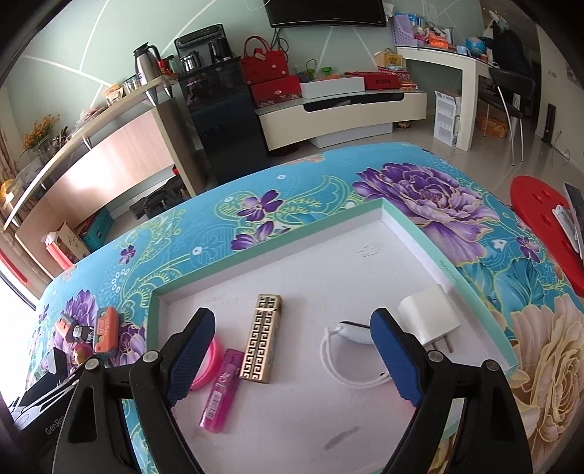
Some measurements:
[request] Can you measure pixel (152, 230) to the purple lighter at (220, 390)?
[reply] 0.298 metres
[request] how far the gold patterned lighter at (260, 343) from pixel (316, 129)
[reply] 1.305 metres
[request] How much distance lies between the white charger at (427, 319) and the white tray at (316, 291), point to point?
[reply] 0.106 metres
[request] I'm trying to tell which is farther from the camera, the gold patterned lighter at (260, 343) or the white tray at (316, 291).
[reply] The white tray
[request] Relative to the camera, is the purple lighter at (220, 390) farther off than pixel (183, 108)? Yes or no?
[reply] No
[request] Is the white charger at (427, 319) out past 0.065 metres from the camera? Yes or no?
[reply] Yes
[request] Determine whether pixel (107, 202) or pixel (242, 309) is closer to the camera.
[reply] Pixel (242, 309)
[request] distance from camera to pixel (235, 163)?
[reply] 1.161 metres
